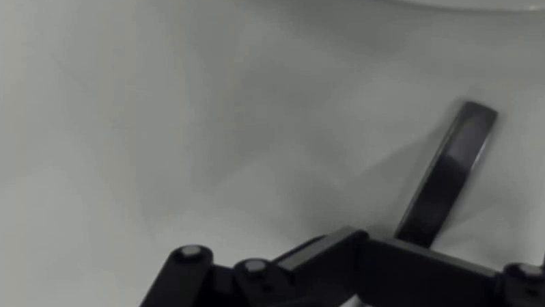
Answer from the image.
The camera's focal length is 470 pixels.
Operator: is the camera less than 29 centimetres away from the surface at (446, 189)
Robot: yes
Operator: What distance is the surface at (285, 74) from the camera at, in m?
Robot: approx. 0.147 metres
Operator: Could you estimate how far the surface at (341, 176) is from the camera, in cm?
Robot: approx. 15.2 centimetres
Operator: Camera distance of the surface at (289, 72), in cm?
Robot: approx. 14.7 centimetres
